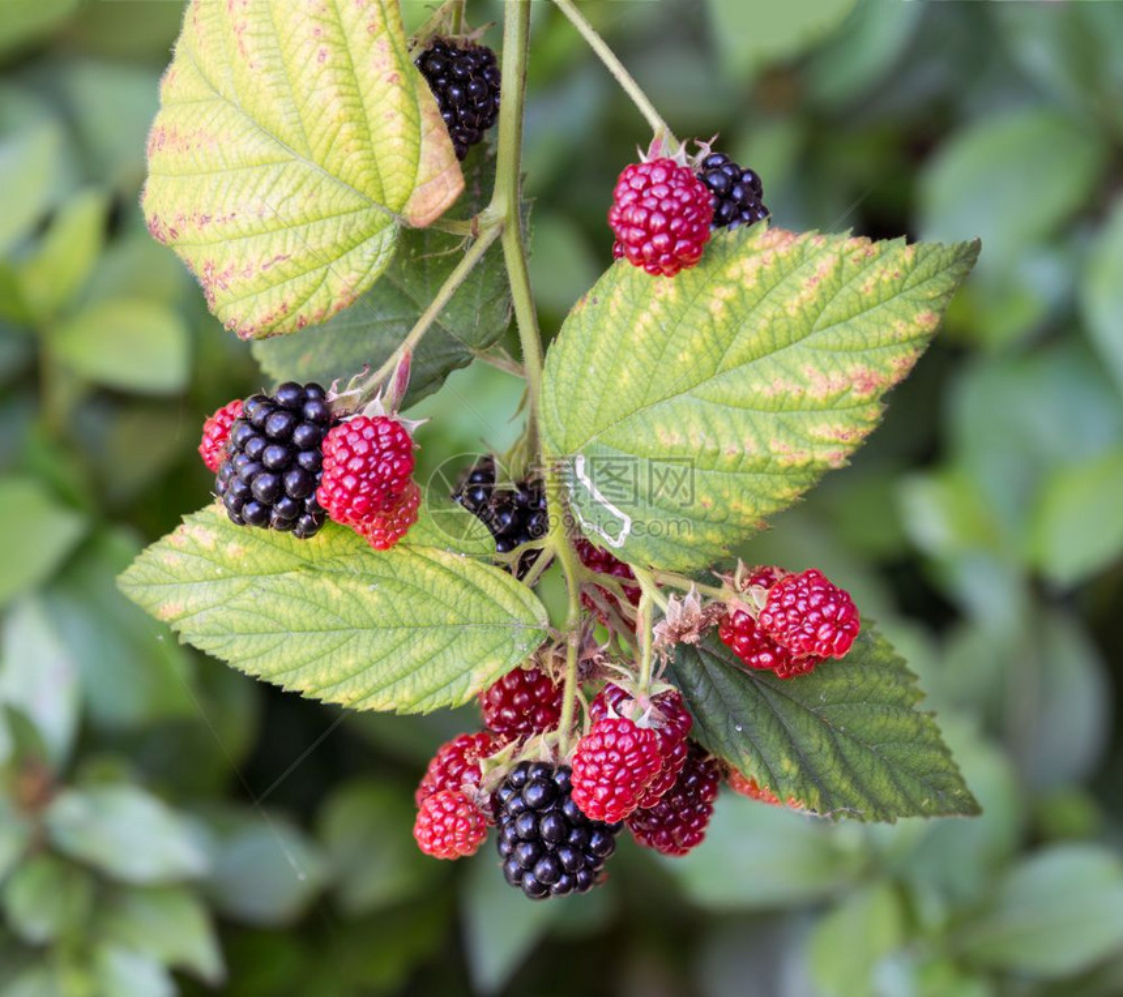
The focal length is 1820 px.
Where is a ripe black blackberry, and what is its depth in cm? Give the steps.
Pixel: (277, 461)
Endpoints: (263, 527), (293, 383)
Span in pixels = sqrt((293 - 263)^2 + (527 - 383)^2) = 147 px
True span: about 2.0 cm
Depth = focal length * true span / span in pixels = 1820 * 2.0 / 147 = 24.8 cm
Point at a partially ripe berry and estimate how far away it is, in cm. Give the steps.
Pixel: (661, 724)
Endpoints: (618, 685), (678, 775)
Span in pixels = sqrt((678 - 618)^2 + (775 - 685)^2) = 108 px
True span: about 1.5 cm
Depth = focal length * true span / span in pixels = 1820 * 1.5 / 108 = 25.3 cm
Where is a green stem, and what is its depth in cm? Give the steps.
Pixel: (435, 306)
Endpoints: (361, 401), (502, 221)
Span in pixels = sqrt((502 - 361)^2 + (401 - 221)^2) = 229 px
True span: about 3.2 cm
Depth = focal length * true span / span in pixels = 1820 * 3.2 / 229 = 25.4 cm
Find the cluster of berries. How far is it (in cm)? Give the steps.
Pixel: (571, 788)
Endpoints: (419, 804), (720, 767)
Span in pixels = sqrt((720 - 419)^2 + (804 - 767)^2) = 303 px
True span: about 4.4 cm
Depth = focal length * true span / span in pixels = 1820 * 4.4 / 303 = 26.4 cm
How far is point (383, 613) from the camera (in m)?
0.261
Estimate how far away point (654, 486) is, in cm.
25.7
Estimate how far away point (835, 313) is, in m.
0.244
